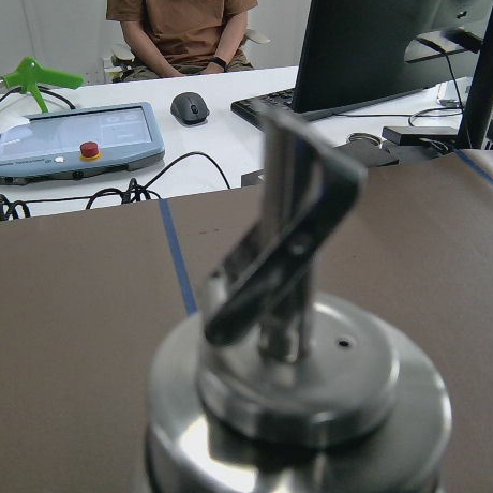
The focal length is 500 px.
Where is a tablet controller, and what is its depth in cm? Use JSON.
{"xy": [75, 139], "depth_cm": 87.5}
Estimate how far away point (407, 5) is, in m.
0.66
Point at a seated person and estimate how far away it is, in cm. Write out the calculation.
Position in the image: (182, 23)
Edge pixels: (122, 30), (245, 30)
Apparent size = 245 - 122 = 123 px
Actual size: about 44.9 cm
Distance = focal length * actual size / apparent size = 500 * 44.9 / 123 = 182.5 cm
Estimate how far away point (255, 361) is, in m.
0.16
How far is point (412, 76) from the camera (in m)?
0.75
